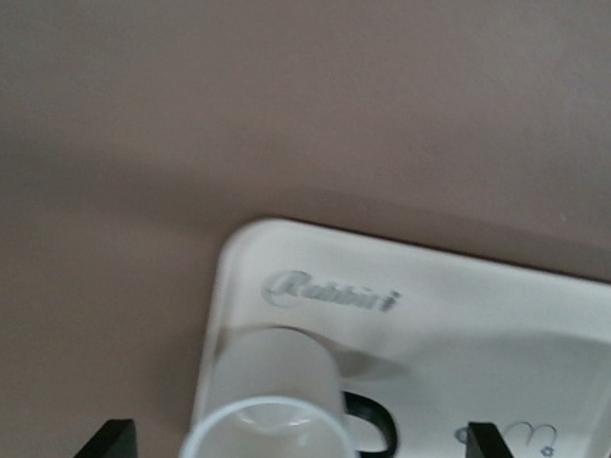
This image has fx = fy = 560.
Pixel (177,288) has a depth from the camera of 363 mm.
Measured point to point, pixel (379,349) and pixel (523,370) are 106 mm apart.
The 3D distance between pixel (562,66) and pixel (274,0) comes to 172 mm.
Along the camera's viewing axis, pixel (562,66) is 322 mm out.
